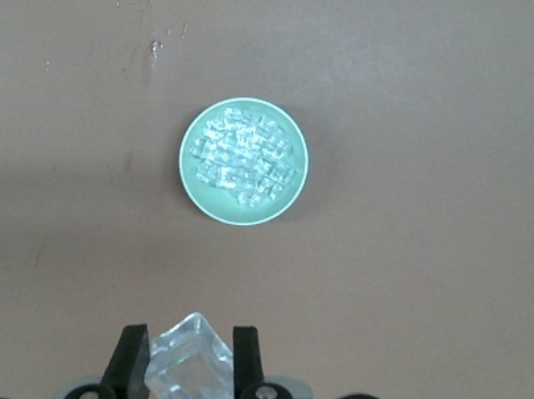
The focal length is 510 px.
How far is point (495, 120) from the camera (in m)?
0.571
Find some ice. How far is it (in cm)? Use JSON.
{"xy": [189, 377], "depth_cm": 17.1}
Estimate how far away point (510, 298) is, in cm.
59.6
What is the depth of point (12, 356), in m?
0.626
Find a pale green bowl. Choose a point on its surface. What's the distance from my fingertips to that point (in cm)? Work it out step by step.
Where the fingertips would meet: pixel (189, 353), depth ≈ 16.4 cm
Pale green bowl: pixel (215, 202), depth ≈ 56.6 cm
Ahead = object depth − fingertip depth = 56.6 − 16.4 = 40.2 cm
Right of the fingertips ≈ 0.2 cm
Down from the fingertips ≈ -2.2 cm
Distance = √(ahead² + right² + down²) = √(40.2² + 0.2² + (-2.2)²) = 40.3 cm
